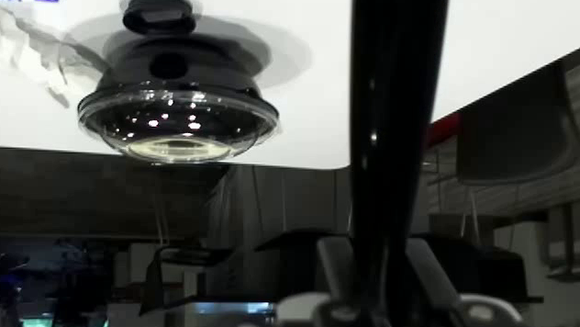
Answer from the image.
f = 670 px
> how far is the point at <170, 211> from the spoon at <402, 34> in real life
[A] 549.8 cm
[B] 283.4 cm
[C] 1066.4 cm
A
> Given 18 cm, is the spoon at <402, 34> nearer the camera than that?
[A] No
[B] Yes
B
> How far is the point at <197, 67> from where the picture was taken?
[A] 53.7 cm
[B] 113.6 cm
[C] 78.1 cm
C
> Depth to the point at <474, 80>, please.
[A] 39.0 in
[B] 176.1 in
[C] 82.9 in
A
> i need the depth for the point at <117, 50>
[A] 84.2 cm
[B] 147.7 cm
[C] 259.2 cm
A
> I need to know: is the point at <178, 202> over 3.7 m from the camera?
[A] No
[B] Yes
B
